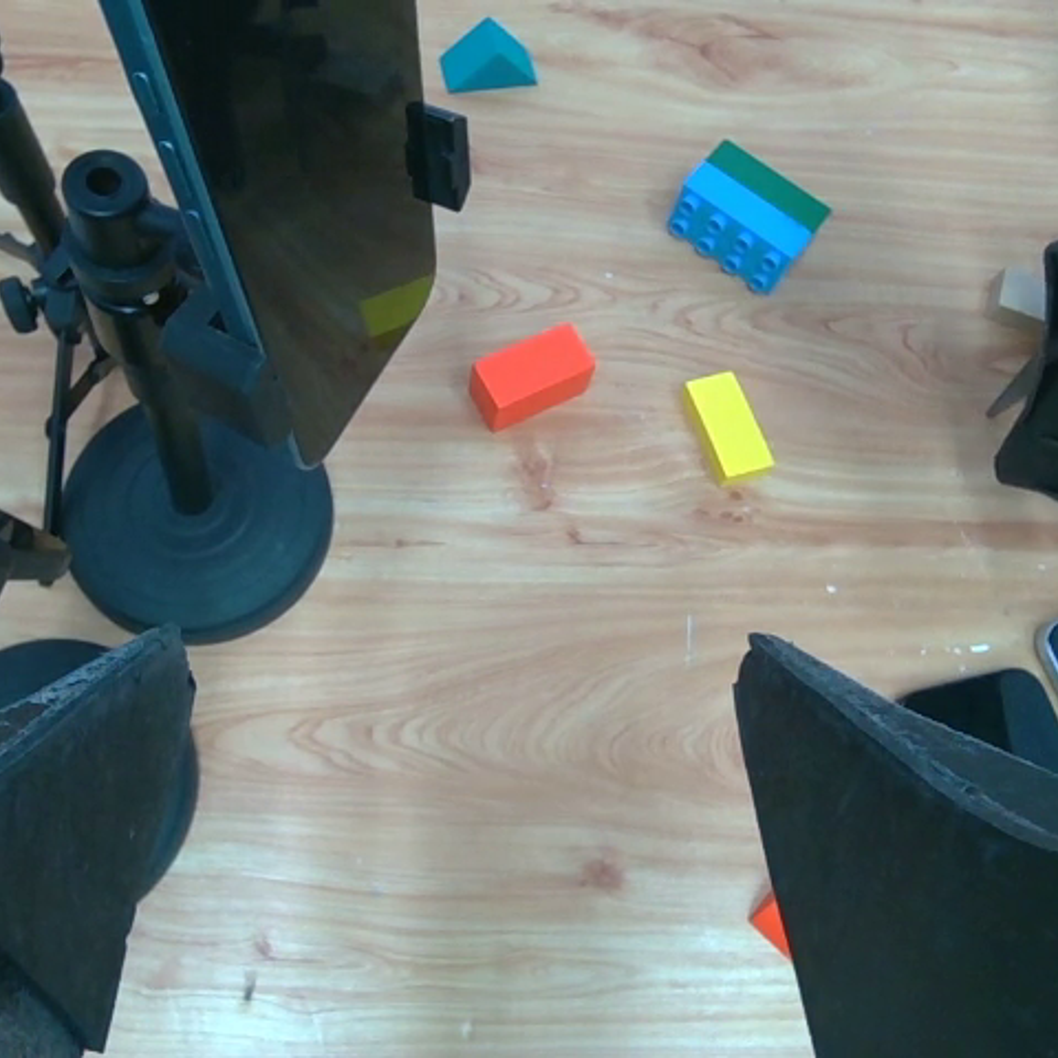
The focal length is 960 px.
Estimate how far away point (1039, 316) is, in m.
0.469
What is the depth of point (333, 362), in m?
0.219
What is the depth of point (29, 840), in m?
0.094
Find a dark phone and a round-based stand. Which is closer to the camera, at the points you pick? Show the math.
Dark phone: at (292, 199), depth ~ 17.5 cm
Round-based stand: at (195, 527), depth ~ 38.8 cm
Depths: 17.5 < 38.8
Answer: dark phone
